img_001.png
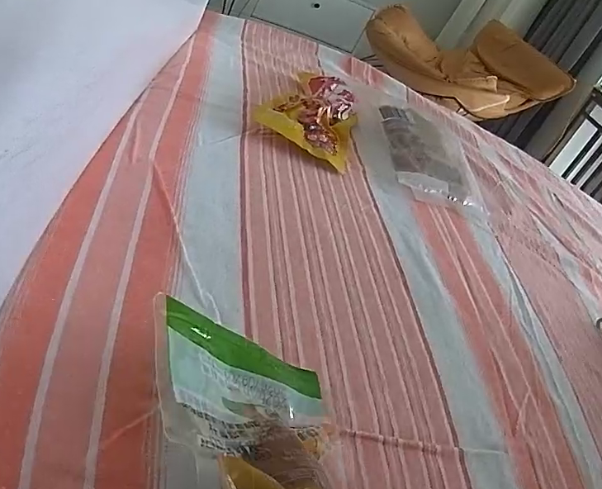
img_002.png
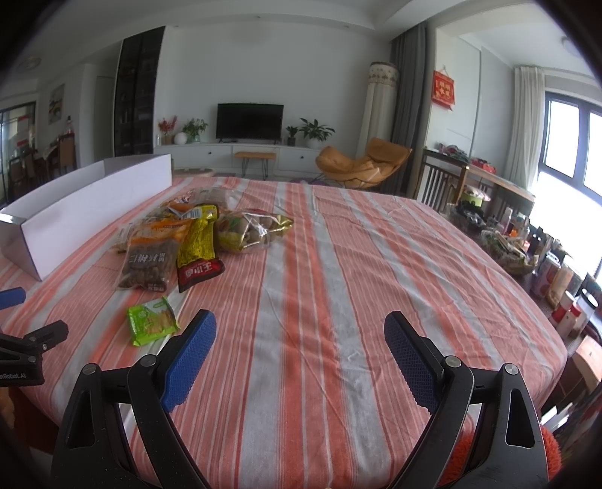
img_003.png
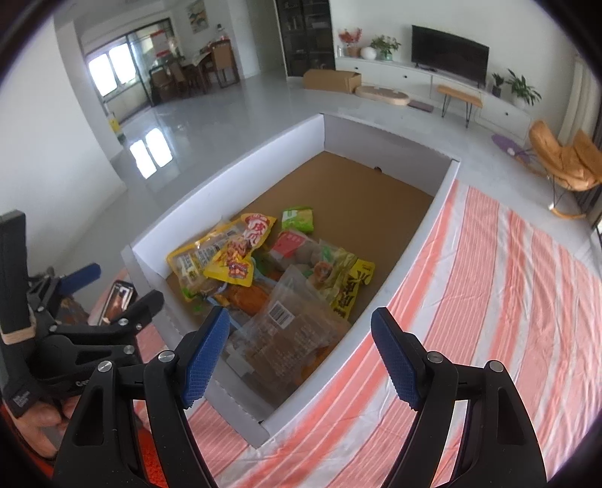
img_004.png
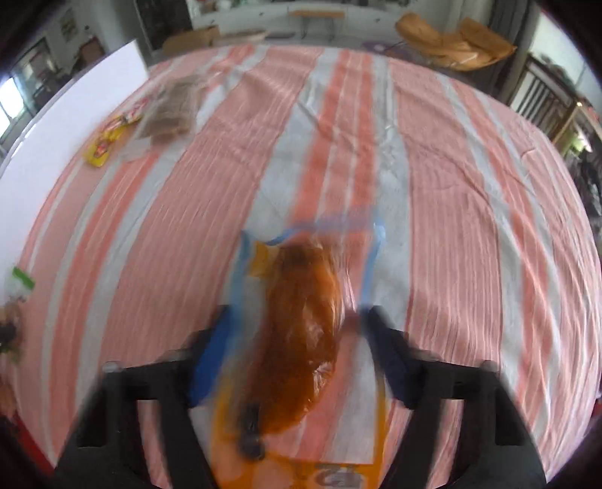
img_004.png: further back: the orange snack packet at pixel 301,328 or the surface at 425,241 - the surface at 425,241
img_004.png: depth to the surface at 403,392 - 7 centimetres
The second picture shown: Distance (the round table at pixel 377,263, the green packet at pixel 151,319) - 32 centimetres
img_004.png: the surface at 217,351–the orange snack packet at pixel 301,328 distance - 4 centimetres
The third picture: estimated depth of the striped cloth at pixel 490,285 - 27 centimetres
